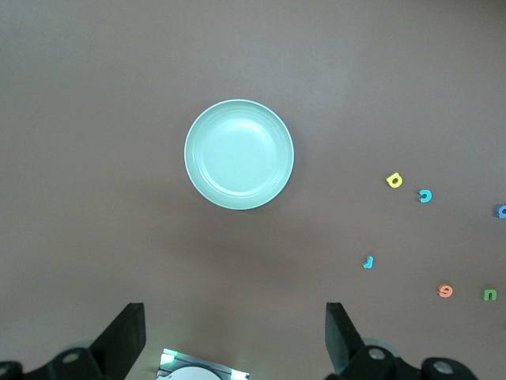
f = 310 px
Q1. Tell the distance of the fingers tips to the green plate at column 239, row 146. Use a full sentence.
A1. From the fingertips, the distance to the green plate comes to 430 mm.

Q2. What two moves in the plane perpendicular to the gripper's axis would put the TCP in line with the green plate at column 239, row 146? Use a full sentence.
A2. Aligning the claw with the green plate at column 239, row 146 in the tool frame takes 19 mm to the left and 114 mm up.

